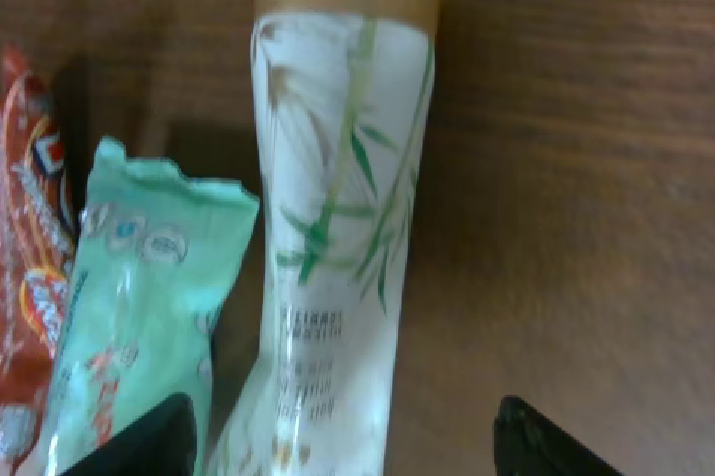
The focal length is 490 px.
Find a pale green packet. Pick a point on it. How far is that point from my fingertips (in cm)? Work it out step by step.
Where the fingertips would meet: at (341, 420), depth ≈ 9.5 cm
Pale green packet: at (169, 222), depth ≈ 14.5 cm
Ahead = object depth − fingertip depth = 14.5 − 9.5 = 5.0 cm
Right of the fingertips ≈ -5.2 cm
Down from the fingertips ≈ -4.1 cm
Total distance = √(ahead² + right² + down²) = √(5.0² + (-5.2)² + (-4.1)²) = 8.3 cm
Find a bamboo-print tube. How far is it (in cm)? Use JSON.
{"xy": [341, 44], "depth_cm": 10.8}
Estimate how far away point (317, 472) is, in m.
0.122
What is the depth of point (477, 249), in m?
0.144
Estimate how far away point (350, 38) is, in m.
0.108
